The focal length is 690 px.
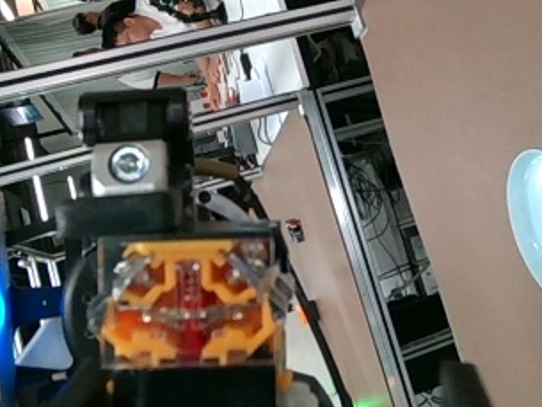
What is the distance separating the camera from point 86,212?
0.528 feet

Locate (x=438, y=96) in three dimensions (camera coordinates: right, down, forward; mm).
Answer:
(248, -158, 994)

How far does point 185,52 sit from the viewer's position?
1.224 meters

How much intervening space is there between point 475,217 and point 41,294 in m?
0.805

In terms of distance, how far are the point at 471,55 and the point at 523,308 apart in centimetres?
34.6

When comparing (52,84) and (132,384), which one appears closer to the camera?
(132,384)

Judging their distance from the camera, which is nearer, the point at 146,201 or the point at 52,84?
the point at 146,201

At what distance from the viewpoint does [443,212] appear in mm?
1106

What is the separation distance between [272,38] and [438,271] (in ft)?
1.686

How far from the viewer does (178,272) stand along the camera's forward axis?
0.474 feet

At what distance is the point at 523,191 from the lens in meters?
0.798

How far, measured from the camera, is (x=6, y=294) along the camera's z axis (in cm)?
27.1

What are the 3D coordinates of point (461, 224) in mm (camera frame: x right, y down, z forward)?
(293, 32, 1045)

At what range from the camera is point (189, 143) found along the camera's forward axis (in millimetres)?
175

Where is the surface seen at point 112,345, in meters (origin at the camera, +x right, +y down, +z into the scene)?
(-0.032, 0.029, 0.146)

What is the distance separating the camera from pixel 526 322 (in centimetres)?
91.7

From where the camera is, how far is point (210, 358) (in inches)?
5.62

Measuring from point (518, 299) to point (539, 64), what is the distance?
1.161ft

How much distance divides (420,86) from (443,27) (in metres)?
0.150

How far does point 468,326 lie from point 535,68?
1.776 ft
